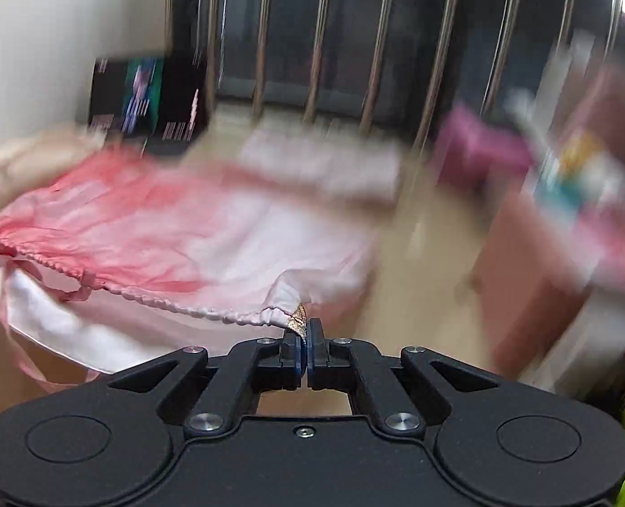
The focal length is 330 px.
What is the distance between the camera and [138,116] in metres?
0.61

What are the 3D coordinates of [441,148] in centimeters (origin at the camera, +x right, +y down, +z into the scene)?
(25.3, -20.2, 60.2)

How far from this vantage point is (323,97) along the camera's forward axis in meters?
0.75

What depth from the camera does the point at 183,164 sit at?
0.55 meters

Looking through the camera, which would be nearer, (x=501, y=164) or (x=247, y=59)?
(x=501, y=164)

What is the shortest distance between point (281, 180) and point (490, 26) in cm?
60.2

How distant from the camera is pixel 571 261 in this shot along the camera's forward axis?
216mm

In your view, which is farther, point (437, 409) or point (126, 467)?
point (437, 409)

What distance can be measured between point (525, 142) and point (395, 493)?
56.8cm

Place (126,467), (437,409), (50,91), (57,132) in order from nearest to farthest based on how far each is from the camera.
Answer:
(126,467), (437,409), (57,132), (50,91)

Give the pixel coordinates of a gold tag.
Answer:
(298, 312)

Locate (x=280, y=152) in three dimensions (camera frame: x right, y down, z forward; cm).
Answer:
(-5.4, -16.8, 54.2)

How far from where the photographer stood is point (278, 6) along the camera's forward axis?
0.62 metres

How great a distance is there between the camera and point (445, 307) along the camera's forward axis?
35.7cm

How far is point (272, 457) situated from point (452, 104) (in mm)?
810

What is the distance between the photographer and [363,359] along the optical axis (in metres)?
0.09

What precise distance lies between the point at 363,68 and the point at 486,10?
1.104ft

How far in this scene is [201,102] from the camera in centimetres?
62.5
